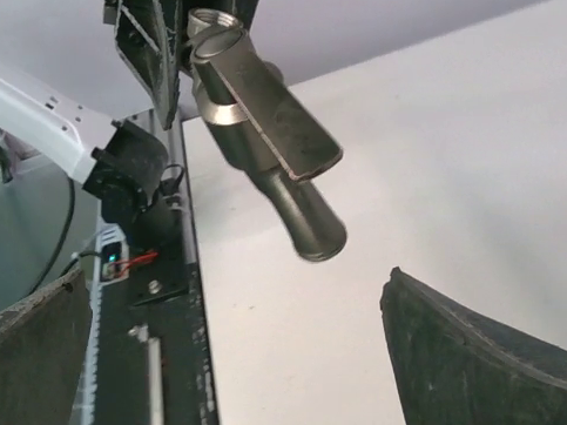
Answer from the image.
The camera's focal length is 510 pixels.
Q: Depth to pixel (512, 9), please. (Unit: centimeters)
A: It's roughly 86 cm from the lens.
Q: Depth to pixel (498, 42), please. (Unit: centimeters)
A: It's roughly 75 cm from the lens.
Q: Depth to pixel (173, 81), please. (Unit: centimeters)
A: It's roughly 24 cm from the lens.
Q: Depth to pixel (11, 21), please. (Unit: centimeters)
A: It's roughly 70 cm from the lens.
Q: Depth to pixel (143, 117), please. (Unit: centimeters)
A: It's roughly 82 cm from the lens.
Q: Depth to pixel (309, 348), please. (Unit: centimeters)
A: It's roughly 47 cm from the lens.
